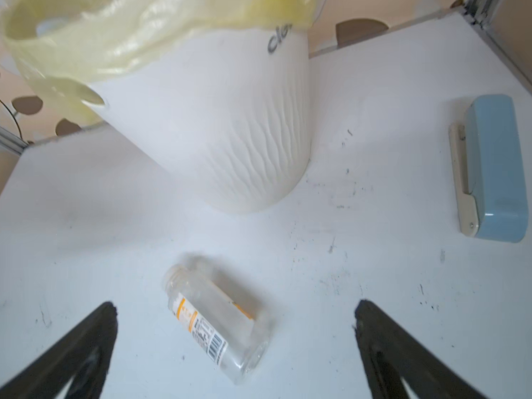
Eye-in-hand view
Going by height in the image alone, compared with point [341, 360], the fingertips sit higher.
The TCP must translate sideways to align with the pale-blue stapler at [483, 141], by 27 cm to the right.
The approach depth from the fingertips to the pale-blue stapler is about 18 cm.
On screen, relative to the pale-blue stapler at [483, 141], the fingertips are lower.
